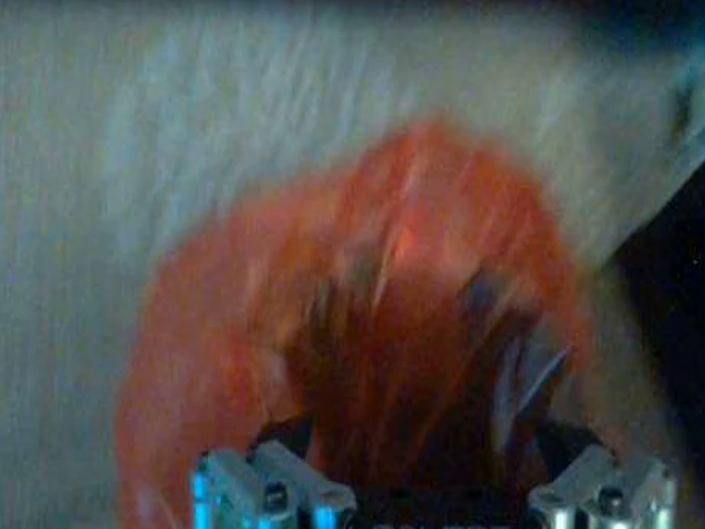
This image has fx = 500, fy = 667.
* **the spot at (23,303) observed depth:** 0.520 m
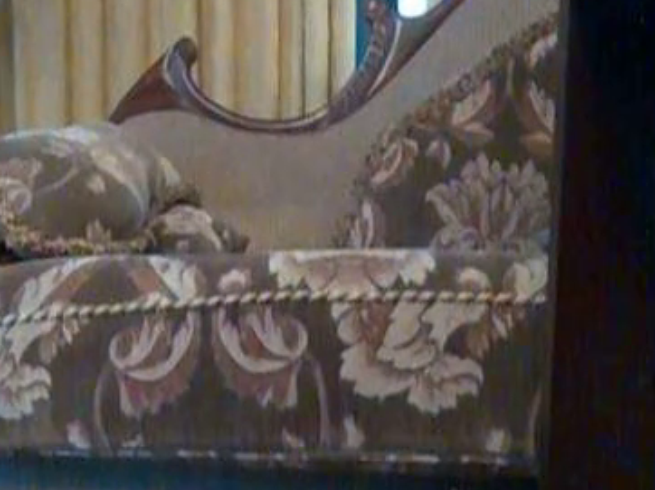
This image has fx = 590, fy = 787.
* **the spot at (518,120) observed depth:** 1.434 m
